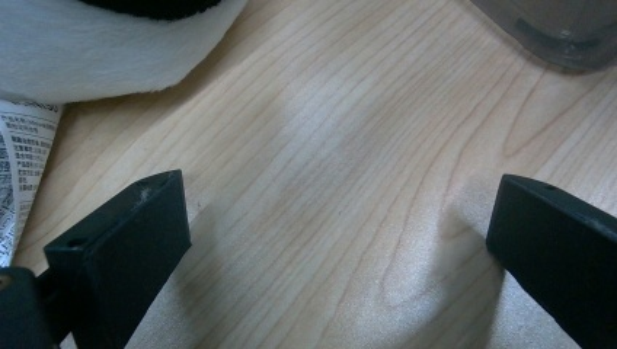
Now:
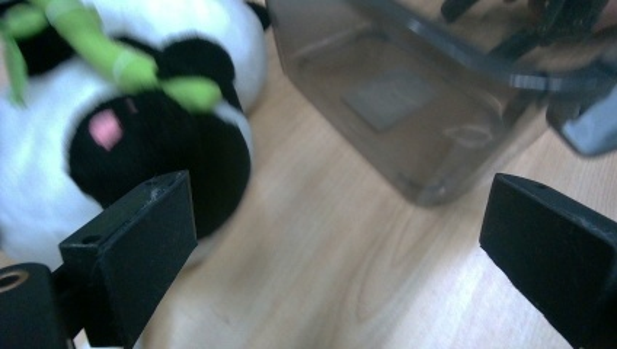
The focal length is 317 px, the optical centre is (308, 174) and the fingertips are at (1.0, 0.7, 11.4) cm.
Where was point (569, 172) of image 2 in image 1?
out of view
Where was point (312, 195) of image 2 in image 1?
[363, 40]
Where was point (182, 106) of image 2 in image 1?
out of view
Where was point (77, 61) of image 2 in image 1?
out of view
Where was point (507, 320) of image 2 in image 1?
out of view
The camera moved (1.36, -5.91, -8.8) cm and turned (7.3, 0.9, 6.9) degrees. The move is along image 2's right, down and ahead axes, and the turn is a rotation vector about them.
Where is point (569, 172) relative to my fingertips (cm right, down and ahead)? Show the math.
Match in image 1: out of view, so can't triangulate
Estimated depth ≈ 23.0 cm
Right of the camera ≈ 19.2 cm
Down from the camera ≈ -0.2 cm
From the fingertips = (right, down, depth) - fingertips = (19.2, -0.2, 23.0) - (1.0, 0.7, 11.4) = (18.2, -0.9, 11.6) cm
Between the fingers? no
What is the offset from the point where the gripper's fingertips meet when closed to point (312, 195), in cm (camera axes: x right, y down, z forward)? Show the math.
Match in image 1: (363, 40)
Lens distortion: small
With the camera's turn undone = (363, 40) rotated by (-7.3, -0.9, -6.9) degrees = (342, 81)
Parallax in y = 81 - 195 = -114 px
Pixels from centre = 81 - 174 = -93 px
Depth = (focal length × move down - pixels from centre × move ahead) / parallax = (317 × (-5.91) - (-93) × (-8.8)) / (-114) = (-1873.47 - 818.4) / (-114) = -2691.87 / (-114) = 23.6 cm
Right of the camera = (x - centre x) × depth / focal length = (312 - 308) × 23.6 / 317 = 0.3 cm
Down from the camera = (y - centre y) × depth / focal length = (195 - 174) × 23.6 / 317 = 1.6 cm
From the fingertips = (right, down, depth) - fingertips = (0.3, 1.6, 23.6) - (1.0, 0.7, 11.4) = (-0.7, 0.9, 12.2) cm
Between the fingers? no
